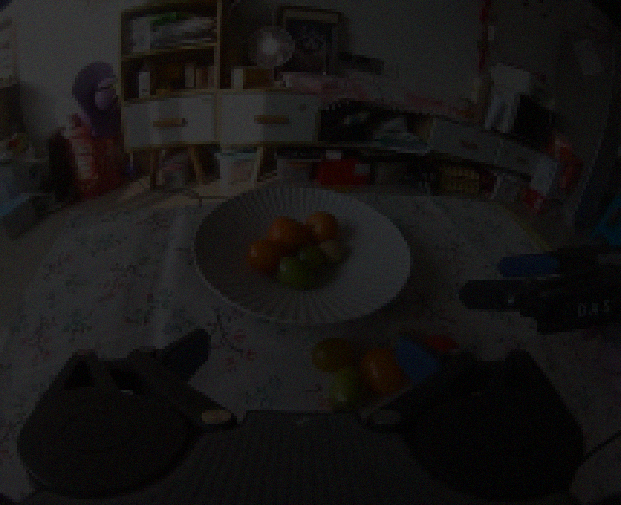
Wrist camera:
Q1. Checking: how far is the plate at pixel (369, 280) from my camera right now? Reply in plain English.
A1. Roughly 10.3 inches.

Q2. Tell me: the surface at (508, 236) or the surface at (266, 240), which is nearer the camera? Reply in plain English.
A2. The surface at (266, 240) is nearer the lens.

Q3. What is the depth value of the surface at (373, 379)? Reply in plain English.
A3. Its depth is about 7.6 inches.

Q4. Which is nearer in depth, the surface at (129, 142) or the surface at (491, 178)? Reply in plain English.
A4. I'd say the surface at (129, 142).

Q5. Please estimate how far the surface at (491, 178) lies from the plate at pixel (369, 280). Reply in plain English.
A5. I'd say 61.9 inches.

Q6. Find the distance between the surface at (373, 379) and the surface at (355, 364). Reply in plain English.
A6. That's roughly 1.1 inches.

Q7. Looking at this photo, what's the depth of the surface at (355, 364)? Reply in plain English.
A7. It's about 8.6 inches away.

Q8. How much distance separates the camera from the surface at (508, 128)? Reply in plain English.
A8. Somewhere near 43.3 inches.

